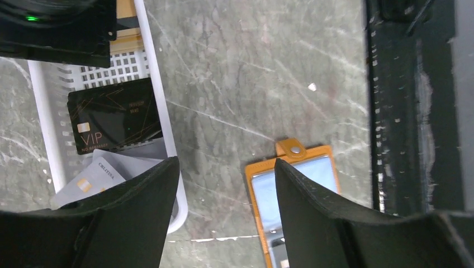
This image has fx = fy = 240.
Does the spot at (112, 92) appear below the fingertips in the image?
no
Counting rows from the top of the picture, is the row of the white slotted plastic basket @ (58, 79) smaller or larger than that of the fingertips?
smaller
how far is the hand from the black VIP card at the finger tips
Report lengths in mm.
159 mm
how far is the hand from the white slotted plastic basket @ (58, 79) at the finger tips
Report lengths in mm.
211 mm
